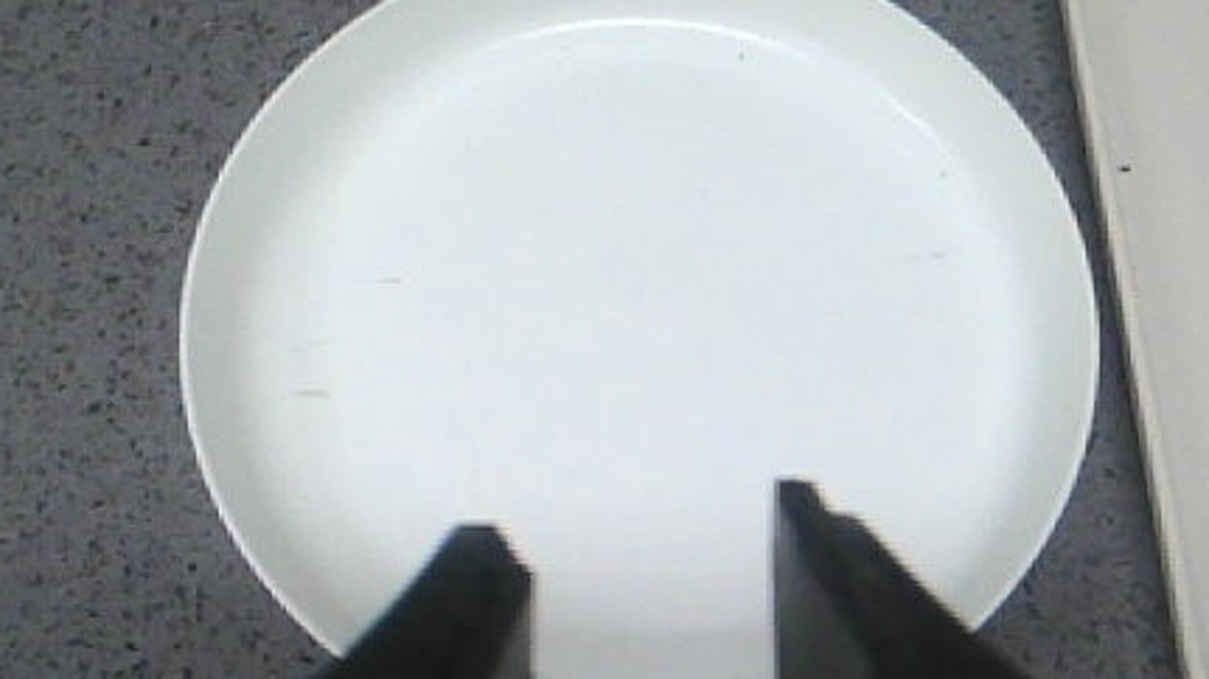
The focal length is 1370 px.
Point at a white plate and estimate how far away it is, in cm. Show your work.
Pixel: (624, 231)
Endpoints: (249, 557), (1017, 120)
Size in pixels = √((1017 - 249)² + (557 - 120)²) = 884 px
True size ≈ 18.2 cm
Distance from the camera = focal length · true size / size in pixels = 1370 · 18.2 / 884 = 28.2 cm
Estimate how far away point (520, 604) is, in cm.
10.4
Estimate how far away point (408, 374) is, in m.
0.294
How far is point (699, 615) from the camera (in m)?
0.267
